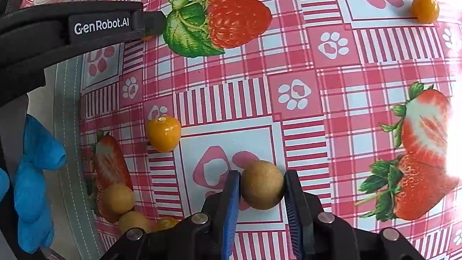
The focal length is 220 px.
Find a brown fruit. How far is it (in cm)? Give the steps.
Location: (261, 178)
Opposite edges: (241, 185), (283, 185)
Apparent size = 283 - 241 = 42 px
Real size: about 2.1 cm
Distance = focal length * real size / apparent size = 220 * 2.1 / 42 = 11.0 cm
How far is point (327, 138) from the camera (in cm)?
12.3
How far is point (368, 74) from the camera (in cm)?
11.9
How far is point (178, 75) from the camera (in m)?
0.144
